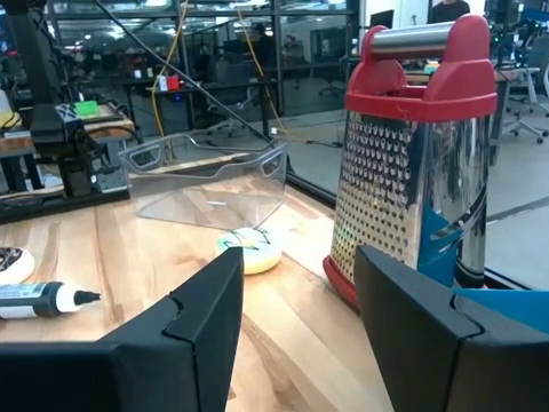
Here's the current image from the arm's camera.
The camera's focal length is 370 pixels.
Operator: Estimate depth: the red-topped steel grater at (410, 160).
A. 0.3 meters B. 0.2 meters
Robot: A
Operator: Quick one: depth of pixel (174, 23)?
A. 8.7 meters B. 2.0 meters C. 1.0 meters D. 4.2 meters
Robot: D
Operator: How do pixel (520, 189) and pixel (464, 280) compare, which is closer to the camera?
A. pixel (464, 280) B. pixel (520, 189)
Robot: A
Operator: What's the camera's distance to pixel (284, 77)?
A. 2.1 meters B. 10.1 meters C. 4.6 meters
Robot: C
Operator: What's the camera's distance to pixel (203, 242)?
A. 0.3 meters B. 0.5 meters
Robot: B
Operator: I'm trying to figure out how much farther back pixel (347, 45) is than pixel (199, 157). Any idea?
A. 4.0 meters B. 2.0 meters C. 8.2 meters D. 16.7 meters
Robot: A
